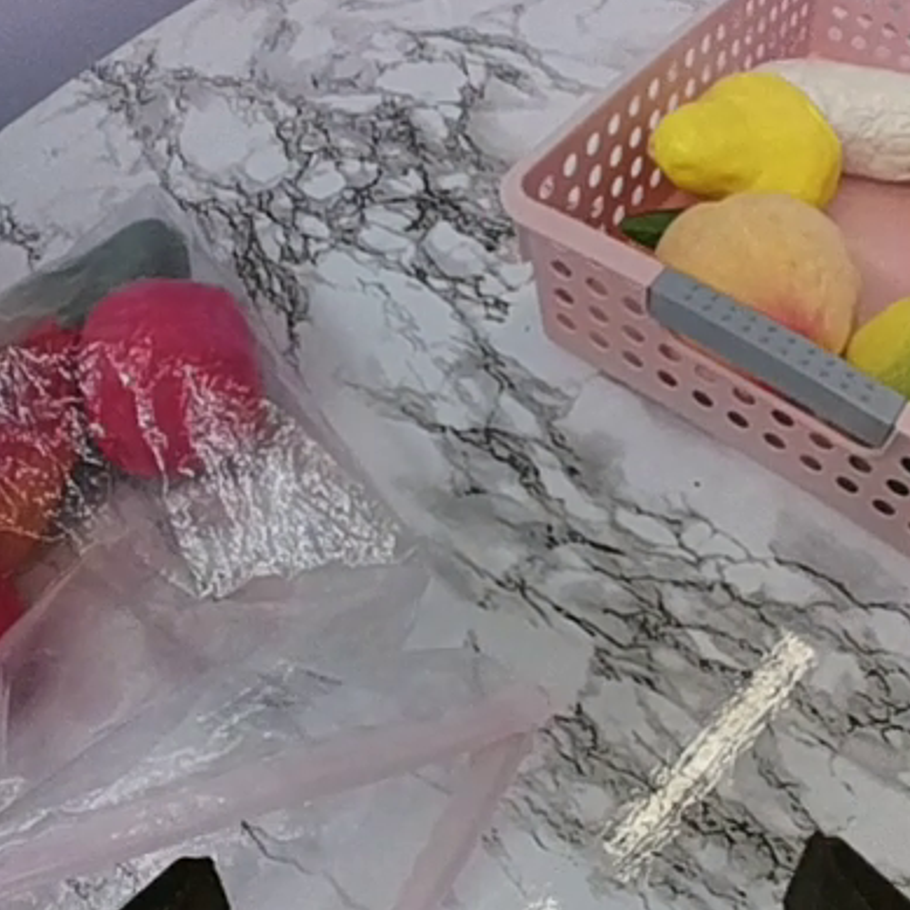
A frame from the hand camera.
Compared with the red fruit at (x=169, y=363), the jaws are further to the right in the image.
The vertical direction in the image that takes the gripper toward the red fruit at (x=169, y=363) is up.
